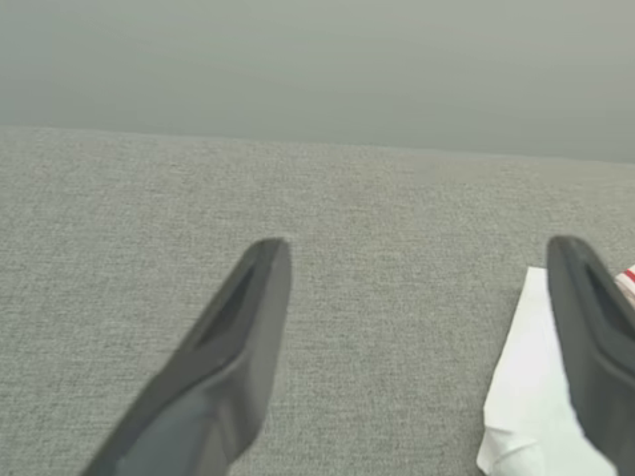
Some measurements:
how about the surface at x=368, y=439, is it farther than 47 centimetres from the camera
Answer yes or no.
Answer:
No.
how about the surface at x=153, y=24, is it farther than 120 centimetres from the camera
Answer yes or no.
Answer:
No.
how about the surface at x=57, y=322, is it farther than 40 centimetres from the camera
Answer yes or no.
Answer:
No.
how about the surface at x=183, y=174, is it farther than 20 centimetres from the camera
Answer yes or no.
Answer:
Yes.
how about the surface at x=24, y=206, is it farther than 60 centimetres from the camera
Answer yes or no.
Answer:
No.
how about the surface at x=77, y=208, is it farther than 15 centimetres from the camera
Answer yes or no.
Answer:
Yes.
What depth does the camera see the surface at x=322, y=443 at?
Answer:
About 22.5 centimetres.
